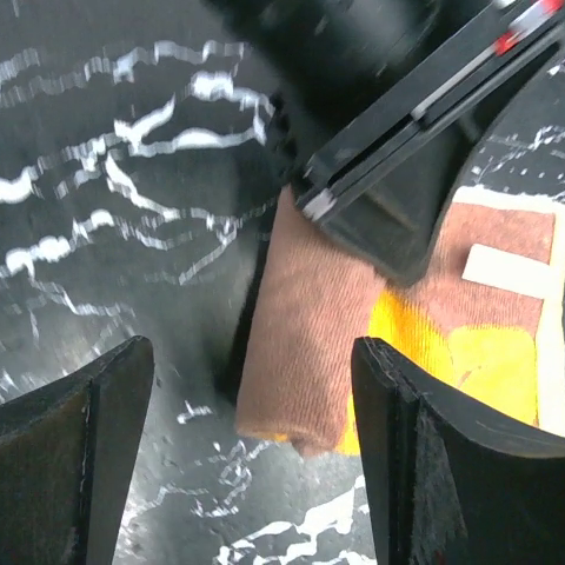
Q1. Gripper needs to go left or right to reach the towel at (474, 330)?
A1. For the towel at (474, 330), it's right.

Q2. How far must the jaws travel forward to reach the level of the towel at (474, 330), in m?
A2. 0.059 m more.

